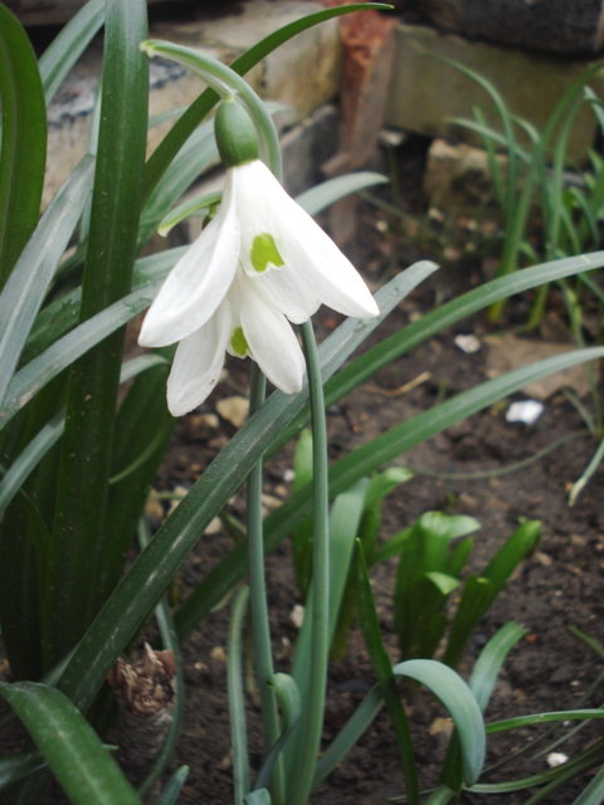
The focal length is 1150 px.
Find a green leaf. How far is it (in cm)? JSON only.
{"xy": [386, 676], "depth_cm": 25.8}
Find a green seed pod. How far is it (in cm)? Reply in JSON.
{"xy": [234, 135], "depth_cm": 19.4}
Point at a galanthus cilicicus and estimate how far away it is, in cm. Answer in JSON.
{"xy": [249, 279], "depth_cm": 20.1}
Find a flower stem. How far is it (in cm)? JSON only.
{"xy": [262, 601], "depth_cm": 24.2}
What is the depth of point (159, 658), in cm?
25.8
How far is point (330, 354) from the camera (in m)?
0.246
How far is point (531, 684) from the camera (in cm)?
31.9
